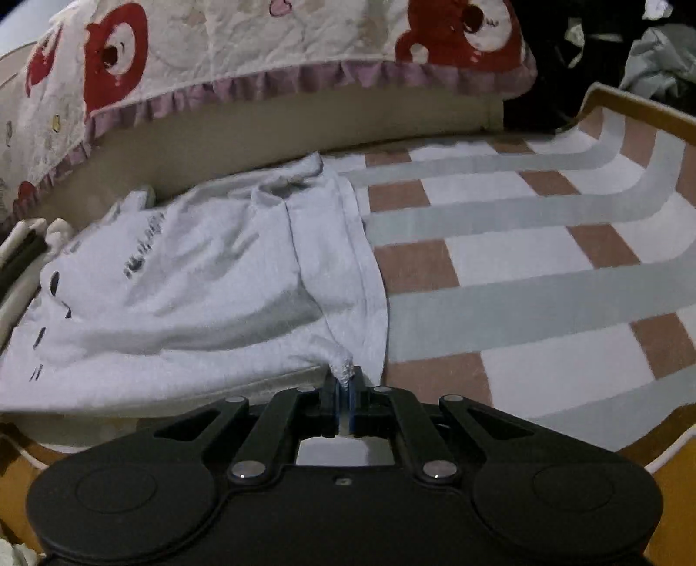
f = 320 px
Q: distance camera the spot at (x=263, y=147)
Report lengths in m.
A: Around 0.519m.
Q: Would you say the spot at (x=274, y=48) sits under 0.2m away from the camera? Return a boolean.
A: False
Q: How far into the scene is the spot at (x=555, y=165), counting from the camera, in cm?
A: Around 35.3cm.
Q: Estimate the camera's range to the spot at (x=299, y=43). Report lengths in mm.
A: Around 371mm.
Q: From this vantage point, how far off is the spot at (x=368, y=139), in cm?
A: Around 50.1cm.
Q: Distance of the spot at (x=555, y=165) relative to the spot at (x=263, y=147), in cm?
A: Around 47.9cm.
